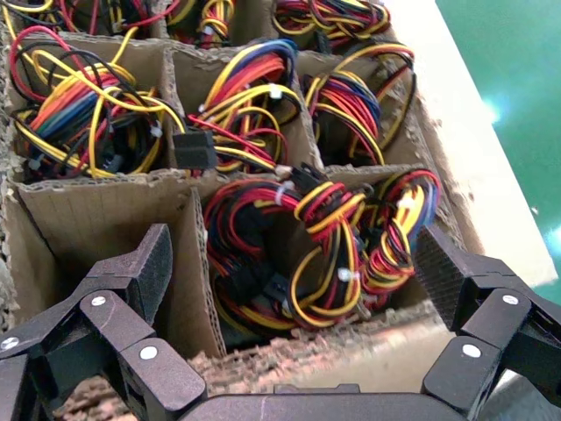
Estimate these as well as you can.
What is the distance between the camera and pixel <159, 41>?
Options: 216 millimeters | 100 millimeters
216 millimeters
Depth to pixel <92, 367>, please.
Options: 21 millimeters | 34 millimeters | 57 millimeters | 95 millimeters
95 millimeters
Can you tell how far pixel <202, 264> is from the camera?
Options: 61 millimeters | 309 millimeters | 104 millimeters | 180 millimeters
180 millimeters
